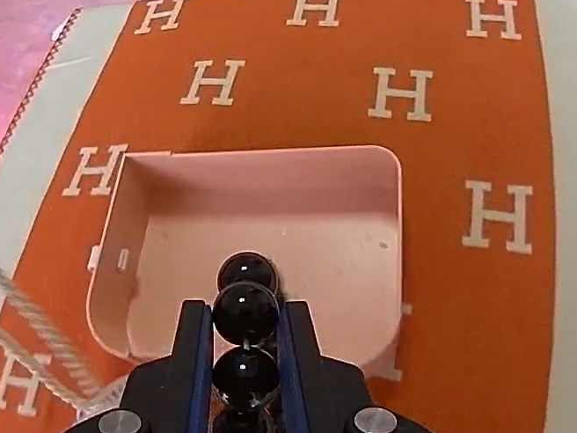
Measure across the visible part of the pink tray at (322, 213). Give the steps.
Real size ≈ 20.8 cm
Edge pixels: (92, 259), (400, 259)
Apparent size = 400 - 92 = 308 px
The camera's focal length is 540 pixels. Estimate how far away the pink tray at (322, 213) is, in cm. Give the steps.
Distance from the camera = focal length · real size / apparent size = 540 · 20.8 / 308 = 36.5 cm
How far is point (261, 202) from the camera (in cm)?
39.2
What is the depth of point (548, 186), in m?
0.341
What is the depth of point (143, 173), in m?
0.401
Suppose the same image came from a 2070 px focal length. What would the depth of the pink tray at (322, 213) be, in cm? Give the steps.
Distance from the camera = focal length · real size / apparent size = 2070 · 20.8 / 308 = 139.8 cm
